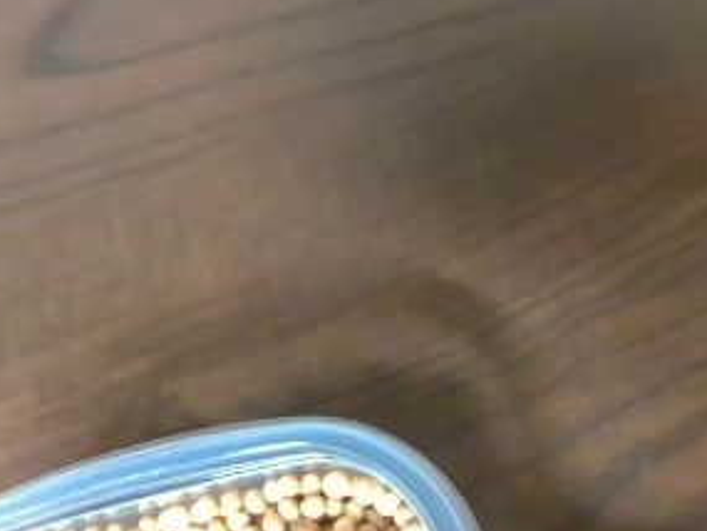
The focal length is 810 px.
Operator: Point (673, 477) and the tub at (408, 485): which one is nearer to the camera? Answer in a sentence.
Robot: When point (673, 477) and the tub at (408, 485) are compared by distance to the camera, the closer is the tub at (408, 485).
Operator: What distance is point (160, 326) from the camera at? Roughly is fine. Tell me briefly.
Robot: In camera coordinates, point (160, 326) has a depth of 291 mm.
Operator: What's the camera depth reading for point (611, 31)? Roughly is fine. Answer in a sentence.
Robot: In this image, the depth of point (611, 31) is roughly 283 mm.
Operator: How far does point (626, 251) lie from the point of view of this shot? Roughly is fine. Tell me briefly.
Robot: The camera is separated from point (626, 251) by 262 mm.
Operator: What's the length of the vector from point (626, 251) to the tub at (408, 485)? Roughly is fine. Answer in a sentence.
Robot: The tub at (408, 485) lies at a distance from point (626, 251) of about 120 mm.
Operator: How far is point (177, 331) from where the picture was taken? Roughly is fine. Answer in a sentence.
Robot: From where the picture was taken, point (177, 331) is about 289 mm away.
Operator: depth of point (164, 390)
Roughly is fine. Answer in a sentence.
Robot: From the viewpoint of this photo, point (164, 390) is 285 mm away.
